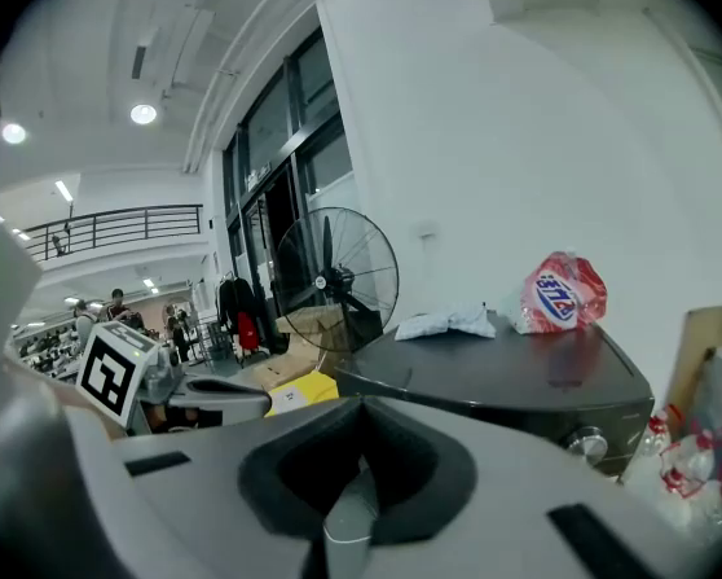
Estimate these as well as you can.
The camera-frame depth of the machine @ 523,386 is 0.2 meters.
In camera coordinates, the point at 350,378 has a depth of 0.4 meters.
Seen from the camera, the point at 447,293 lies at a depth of 1.0 meters.
